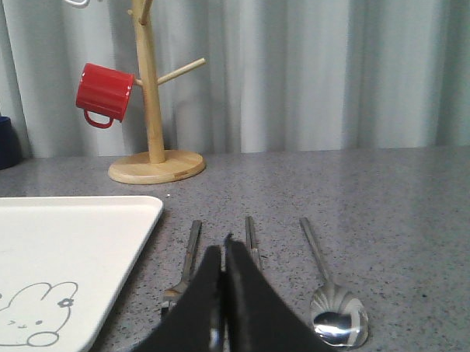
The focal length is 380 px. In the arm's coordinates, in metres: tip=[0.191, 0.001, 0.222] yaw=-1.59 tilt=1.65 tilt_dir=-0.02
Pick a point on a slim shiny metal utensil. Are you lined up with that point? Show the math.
Slim shiny metal utensil: at (339, 318)
Spot straight below the gripper: below the image
Gap right in the image ~ 0.068 m
Gap up in the image ~ 0.112 m
Image right, in the arm's axes = (cos(yaw), sin(yaw)) = (cos(-1.59), sin(-1.59)) = (-0.019, -1.000)
Image up, in the arm's axes = (-sin(yaw), cos(yaw)) = (1.000, -0.019)
Move = gap right * image right + gap up * image up = 0.068 * (-0.019, -1.000) + 0.112 * (1.000, -0.019) = (0.111, -0.070) m
Target = tip + move = (0.191, 0.001) + (0.111, -0.070) = (0.302, -0.069) m
Length of the move = sqrt(0.111**2 + (-0.070)**2) = 0.131 m
Lined up (within 0.02 m)? 0.131 >= 0.02, so no
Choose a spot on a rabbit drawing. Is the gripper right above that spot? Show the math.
Rabbit drawing: at (33, 316)
Spot straight below the gripper: below the image
Gap right in the image ~ -0.144 m
Gap up in the image ~ 0.131 m
Image right, in the arm's axes = (cos(yaw), sin(yaw)) = (cos(-1.59), sin(-1.59)) = (-0.019, -1.000)
Image up, in the arm's axes = (-sin(yaw), cos(yaw)) = (1.000, -0.019)
Move = gap right * image right + gap up * image up = -0.144 * (-0.019, -1.000) + 0.131 * (1.000, -0.019) = (0.134, 0.142) m
Target = tip + move = (0.191, 0.001) + (0.134, 0.142) = (0.325, 0.143) m
Length of the move = sqrt(0.134**2 + 0.142**2) = 0.195 m
Lined up (within 0.02 m)? 0.195 >= 0.02, so no
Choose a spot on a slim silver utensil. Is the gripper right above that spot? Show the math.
Slim silver utensil: at (249, 226)
Spot straight below the gripper: below the image
Gap right in the image ~ 0.020 m
Gap up in the image ~ 0.264 m
Image right, in the arm's axes = (cos(yaw), sin(yaw)) = (cos(-1.59), sin(-1.59)) = (-0.019, -1.000)
Image up, in the arm's axes = (-sin(yaw), cos(yaw)) = (1.000, -0.019)
Move = gap right * image right + gap up * image up = 0.020 * (-0.019, -1.000) + 0.264 * (1.000, -0.019) = (0.264, -0.025) m
Target = tip + move = (0.191, 0.001) + (0.264, -0.025) = (0.455, -0.024) m
Length of the move = sqrt(0.264**2 + (-0.025)**2) = 0.265 m
Lined up (within 0.02 m)? 0.265 >= 0.02, so no
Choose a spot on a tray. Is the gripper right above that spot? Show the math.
Tray: at (54, 258)
Spot straight below the gripper: below the image
Gap right in the image ~ -0.163 m
Gap up in the image ~ 0.213 m
Image right, in the arm's axes = (cos(yaw), sin(yaw)) = (cos(-1.59), sin(-1.59)) = (-0.019, -1.000)
Image up, in the arm's axes = (-sin(yaw), cos(yaw)) = (1.000, -0.019)
Move = gap right * image right + gap up * image up = -0.163 * (-0.019, -1.000) + 0.213 * (1.000, -0.019) = (0.216, 0.159) m
Target = tip + move = (0.191, 0.001) + (0.216, 0.159) = (0.407, 0.160) m
Length of the move = sqrt(0.216**2 + 0.159**2) = 0.268 m
Lined up (within 0.02 m)? 0.268 >= 0.02, so no
